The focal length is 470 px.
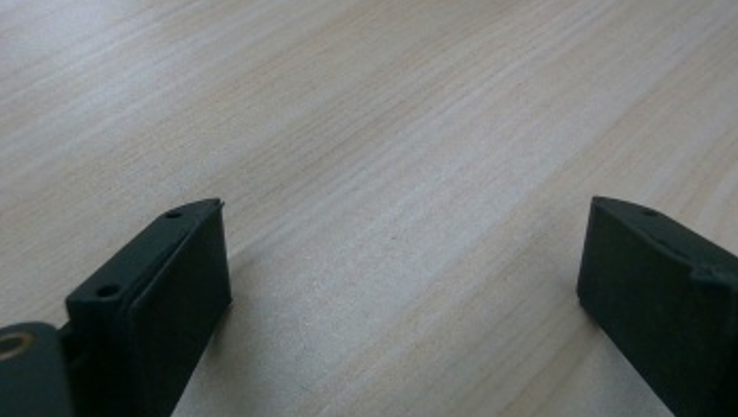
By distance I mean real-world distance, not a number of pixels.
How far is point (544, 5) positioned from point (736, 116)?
0.064 m

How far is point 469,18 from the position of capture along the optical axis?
145 mm

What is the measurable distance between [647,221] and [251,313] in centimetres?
7.9

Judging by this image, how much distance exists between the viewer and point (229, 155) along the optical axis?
0.395 ft

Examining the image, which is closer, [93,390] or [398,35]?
[93,390]

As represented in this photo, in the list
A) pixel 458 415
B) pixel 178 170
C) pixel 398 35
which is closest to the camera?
pixel 458 415

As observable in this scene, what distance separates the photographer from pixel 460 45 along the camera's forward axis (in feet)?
0.456

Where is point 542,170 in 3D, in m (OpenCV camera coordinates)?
(0.045, -0.010, 0.119)

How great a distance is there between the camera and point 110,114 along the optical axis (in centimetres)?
12.6

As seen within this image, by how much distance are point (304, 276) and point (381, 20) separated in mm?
86

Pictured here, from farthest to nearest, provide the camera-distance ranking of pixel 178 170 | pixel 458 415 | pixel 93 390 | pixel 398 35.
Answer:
1. pixel 398 35
2. pixel 178 170
3. pixel 458 415
4. pixel 93 390

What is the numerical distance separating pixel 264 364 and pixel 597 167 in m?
0.094

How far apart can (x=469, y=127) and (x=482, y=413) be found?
71 mm

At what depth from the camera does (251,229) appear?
0.111 meters

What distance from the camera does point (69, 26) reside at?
142mm

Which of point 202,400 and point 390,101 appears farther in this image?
point 390,101

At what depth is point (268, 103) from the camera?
0.128 meters

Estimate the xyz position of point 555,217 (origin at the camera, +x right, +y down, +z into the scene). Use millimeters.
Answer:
(45, 2, 113)

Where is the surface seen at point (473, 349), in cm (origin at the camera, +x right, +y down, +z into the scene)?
(2.2, 3.0, 9.9)

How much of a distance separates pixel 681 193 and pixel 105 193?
0.473 ft

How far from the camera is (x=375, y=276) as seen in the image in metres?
0.106

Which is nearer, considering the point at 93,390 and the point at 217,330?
the point at 93,390

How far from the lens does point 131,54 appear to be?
13.6cm
